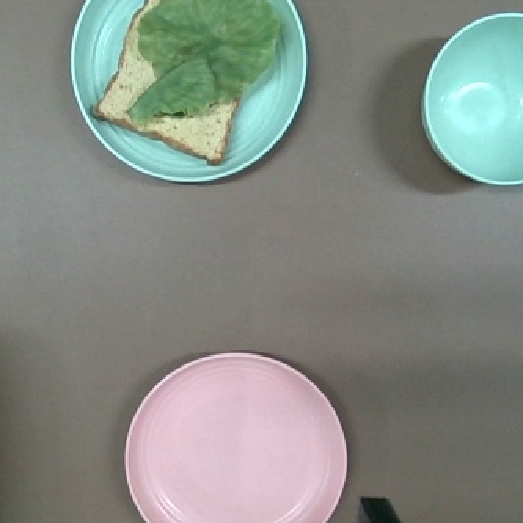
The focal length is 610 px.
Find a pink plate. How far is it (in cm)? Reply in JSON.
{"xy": [234, 449], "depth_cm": 56.6}
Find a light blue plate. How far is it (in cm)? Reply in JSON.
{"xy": [269, 106], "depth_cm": 52.4}
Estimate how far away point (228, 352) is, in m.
0.559
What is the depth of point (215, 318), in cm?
55.6
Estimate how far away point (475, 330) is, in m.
0.556
